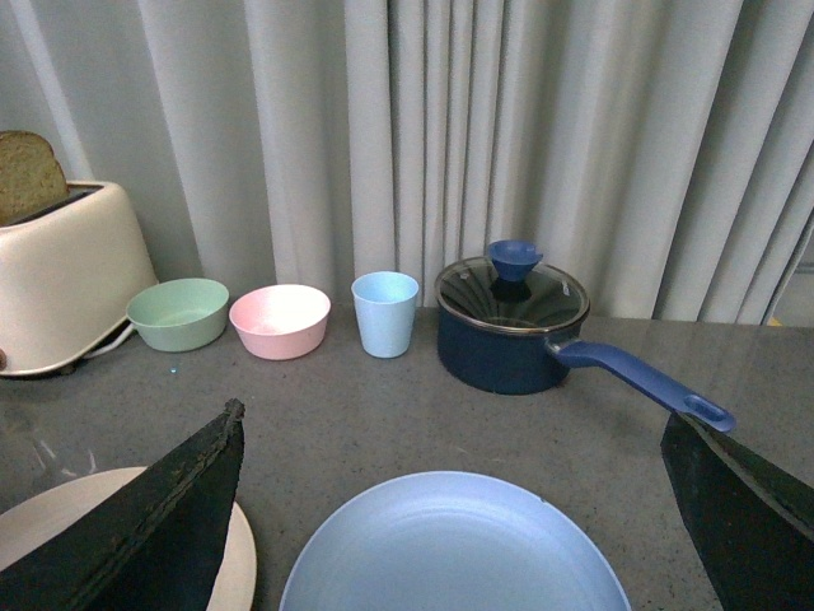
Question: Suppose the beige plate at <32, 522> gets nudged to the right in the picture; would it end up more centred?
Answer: yes

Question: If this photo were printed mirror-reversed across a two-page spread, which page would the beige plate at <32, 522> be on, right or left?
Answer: right

